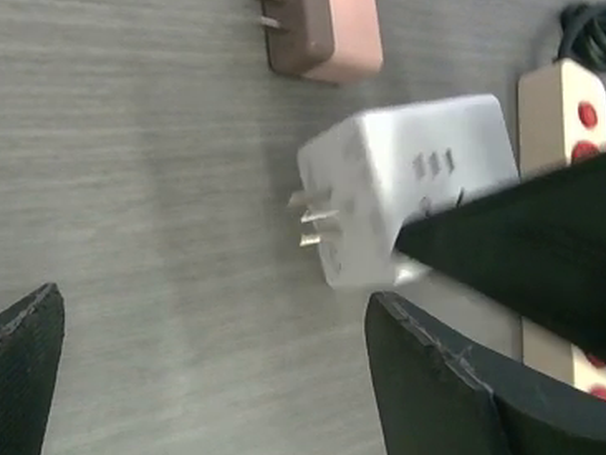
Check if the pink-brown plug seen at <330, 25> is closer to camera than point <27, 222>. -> No
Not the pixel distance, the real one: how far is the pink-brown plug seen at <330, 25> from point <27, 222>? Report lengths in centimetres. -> Just about 14.3 cm.
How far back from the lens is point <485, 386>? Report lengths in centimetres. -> About 9.3 cm.
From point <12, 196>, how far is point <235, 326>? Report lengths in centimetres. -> 9.3 cm or so.
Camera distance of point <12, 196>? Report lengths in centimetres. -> Somewhere near 19.5 cm.
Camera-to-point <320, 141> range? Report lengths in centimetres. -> Somewhere near 24.3 cm.
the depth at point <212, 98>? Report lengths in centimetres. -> Looks like 25.3 cm.
